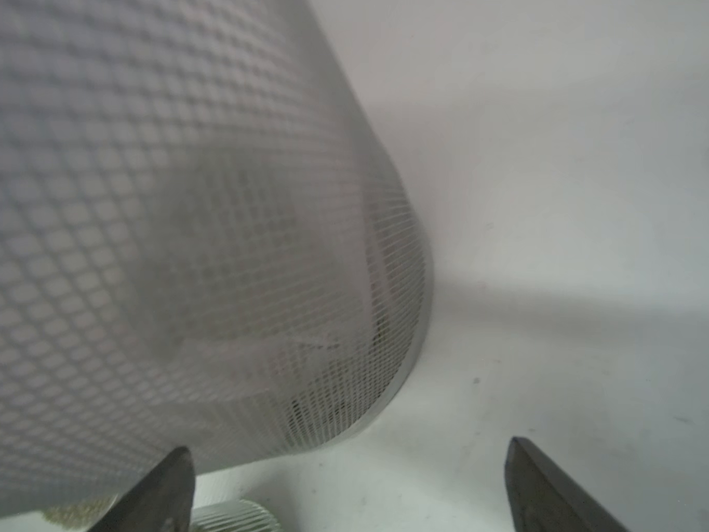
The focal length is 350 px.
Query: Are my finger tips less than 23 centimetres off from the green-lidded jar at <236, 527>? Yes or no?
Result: yes
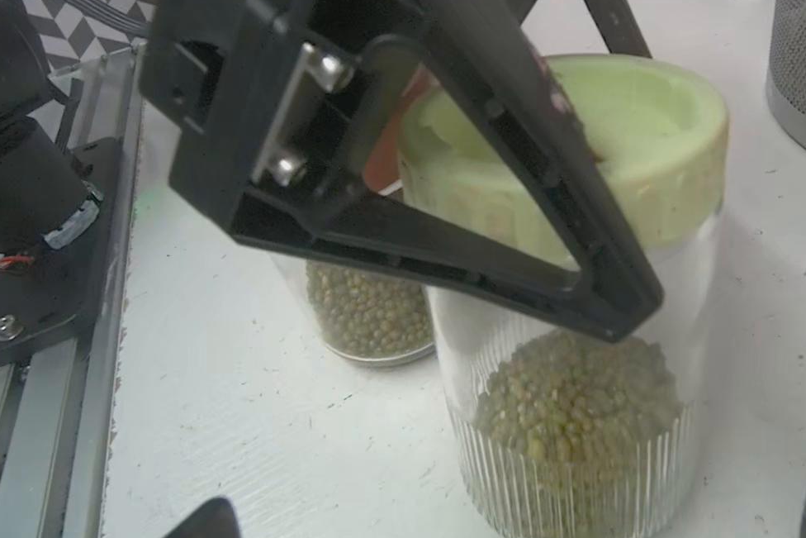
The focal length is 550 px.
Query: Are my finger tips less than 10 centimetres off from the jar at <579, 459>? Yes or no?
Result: yes
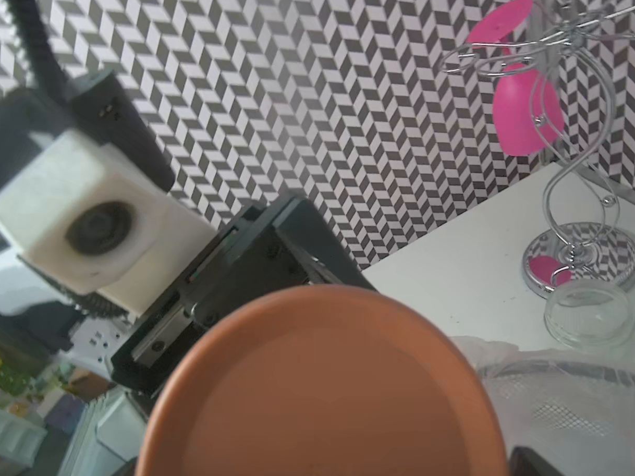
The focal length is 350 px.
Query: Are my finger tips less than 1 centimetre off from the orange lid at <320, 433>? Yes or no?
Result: no
